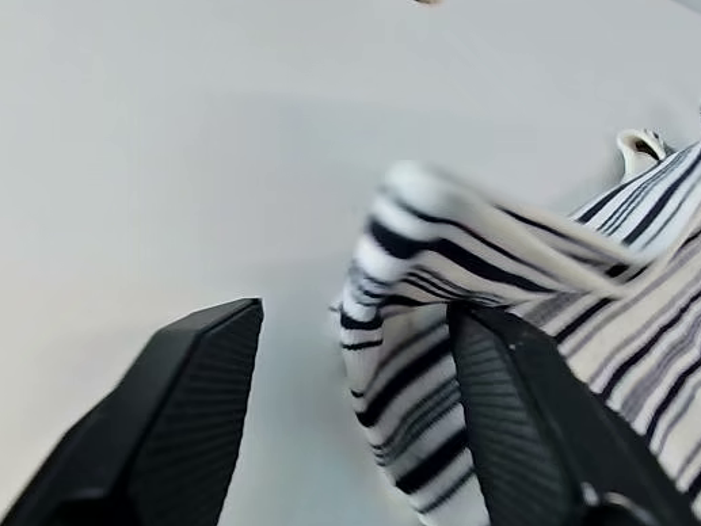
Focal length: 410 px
Could you tell me how far apart point (255, 330) and the T-shirt near (499, 254) really are? A rough figure will do. roughly 6 centimetres
Point (255, 330) is how far from the camera? A rough figure will do. roughly 9 centimetres
What's the camera depth reading for point (544, 244)? A rough figure will do. roughly 9 centimetres
Depth-wise, point (292, 239) or the T-shirt near (499, 254): which comes first? the T-shirt near (499, 254)
How far from the camera would you say point (119, 305) is? A rough figure will do. roughly 9 centimetres
What distance is point (473, 289) from the camera at? A rough figure will do. roughly 9 centimetres
